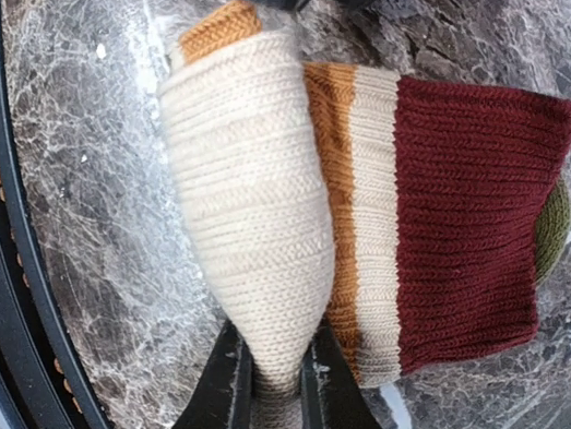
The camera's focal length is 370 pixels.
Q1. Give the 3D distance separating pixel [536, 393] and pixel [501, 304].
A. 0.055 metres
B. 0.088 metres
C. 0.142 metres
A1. A

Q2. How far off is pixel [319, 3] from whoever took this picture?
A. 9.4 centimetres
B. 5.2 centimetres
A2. A

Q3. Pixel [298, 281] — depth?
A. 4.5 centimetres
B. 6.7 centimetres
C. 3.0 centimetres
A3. B

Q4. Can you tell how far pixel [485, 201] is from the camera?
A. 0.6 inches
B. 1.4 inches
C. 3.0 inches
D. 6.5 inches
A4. C

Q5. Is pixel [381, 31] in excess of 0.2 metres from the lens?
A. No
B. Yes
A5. A

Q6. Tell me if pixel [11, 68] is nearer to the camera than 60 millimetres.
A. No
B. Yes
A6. A

